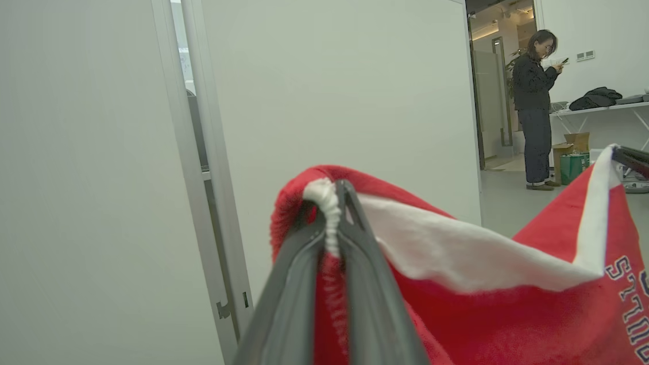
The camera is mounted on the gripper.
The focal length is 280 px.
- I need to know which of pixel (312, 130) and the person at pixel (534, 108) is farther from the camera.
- the person at pixel (534, 108)
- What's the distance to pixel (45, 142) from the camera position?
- 39.3 centimetres
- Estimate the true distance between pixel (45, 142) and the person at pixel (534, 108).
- 333.4 centimetres
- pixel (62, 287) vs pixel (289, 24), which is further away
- pixel (289, 24)
